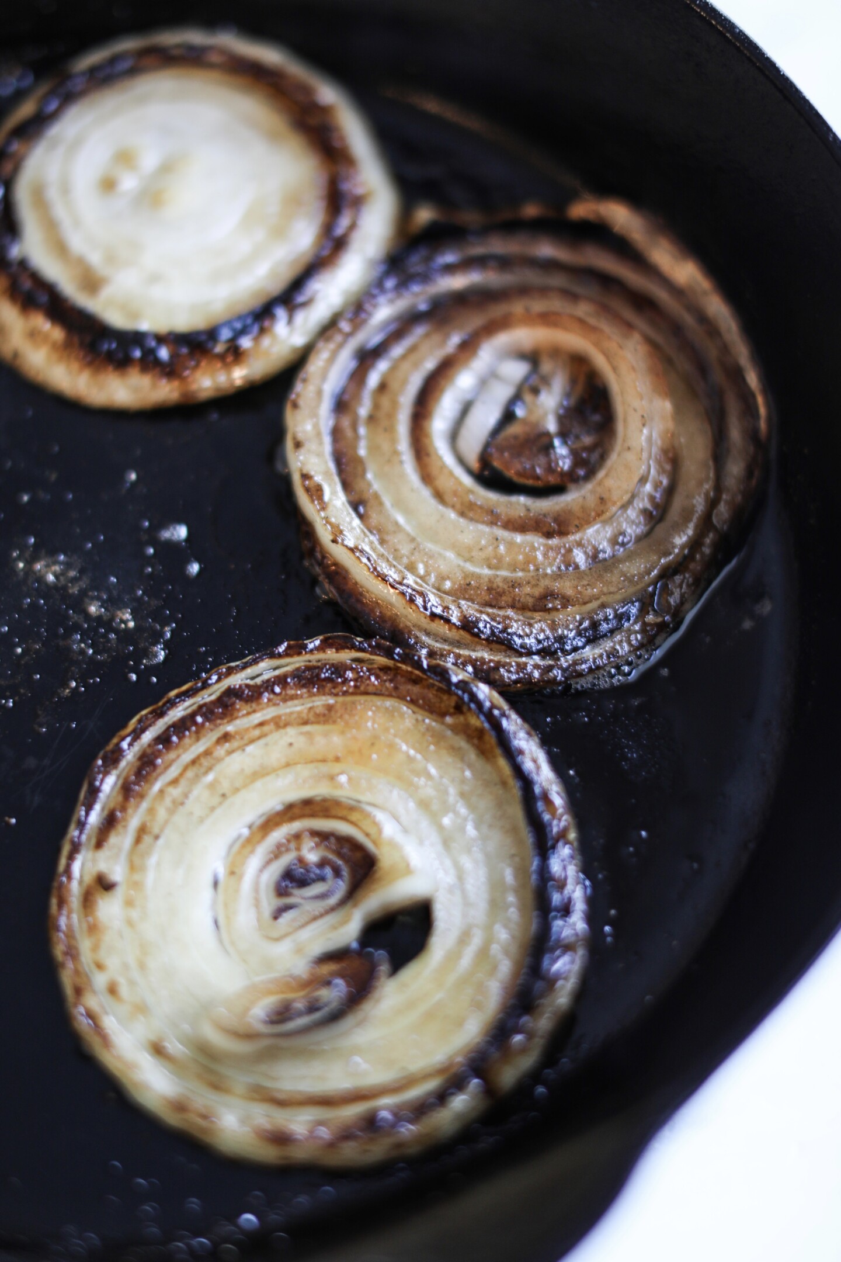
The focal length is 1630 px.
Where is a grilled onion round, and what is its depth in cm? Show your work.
Pixel: (296, 894)
Edge pixels: (81, 1034), (558, 780)
Size in pixels = √((558 - 81)² + (1034 - 780)²) = 540 px
Real size ≈ 8.2 cm
Distance from the camera = focal length · real size / size in pixels = 1630 · 8.2 / 540 = 24.8 cm
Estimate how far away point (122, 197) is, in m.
0.301
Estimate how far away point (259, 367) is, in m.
0.291
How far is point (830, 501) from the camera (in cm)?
27.4
